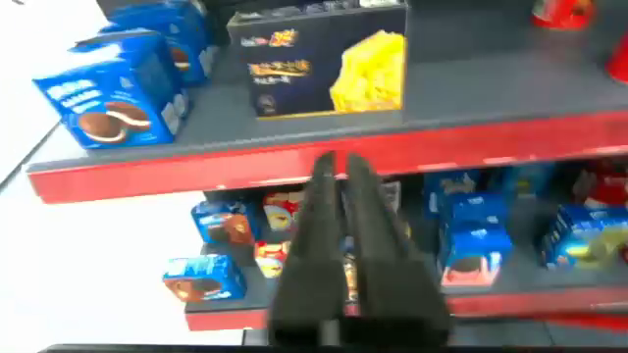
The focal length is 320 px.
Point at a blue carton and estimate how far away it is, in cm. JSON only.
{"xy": [203, 277], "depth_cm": 56.5}
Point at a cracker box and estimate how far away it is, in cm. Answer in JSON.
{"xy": [321, 50], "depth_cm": 22.8}
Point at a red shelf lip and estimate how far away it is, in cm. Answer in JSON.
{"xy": [579, 135], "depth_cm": 25.0}
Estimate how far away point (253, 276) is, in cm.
64.5
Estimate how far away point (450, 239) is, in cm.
54.4
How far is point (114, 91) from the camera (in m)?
0.219
